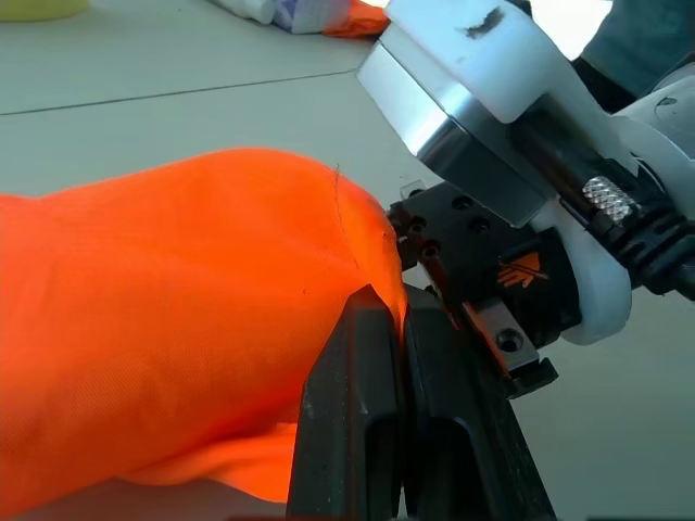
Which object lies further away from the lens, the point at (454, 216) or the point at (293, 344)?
The point at (454, 216).
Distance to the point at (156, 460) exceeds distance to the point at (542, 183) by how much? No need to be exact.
21 mm.
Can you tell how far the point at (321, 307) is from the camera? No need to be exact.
106 mm.
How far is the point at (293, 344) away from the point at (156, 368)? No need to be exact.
34 mm.
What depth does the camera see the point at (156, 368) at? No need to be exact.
103 mm.
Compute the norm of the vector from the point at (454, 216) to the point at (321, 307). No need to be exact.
50 mm.
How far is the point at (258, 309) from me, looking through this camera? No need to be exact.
104 mm.
